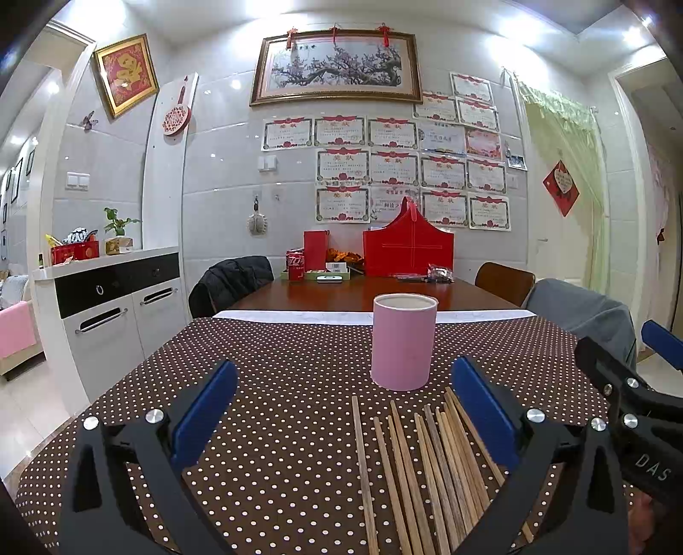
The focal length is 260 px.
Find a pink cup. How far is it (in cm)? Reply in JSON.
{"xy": [404, 324], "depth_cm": 28.7}
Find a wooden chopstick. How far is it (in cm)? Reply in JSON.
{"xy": [395, 500], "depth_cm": 14.7}
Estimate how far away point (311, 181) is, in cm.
126.3
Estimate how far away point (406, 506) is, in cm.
14.0
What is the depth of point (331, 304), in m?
0.699
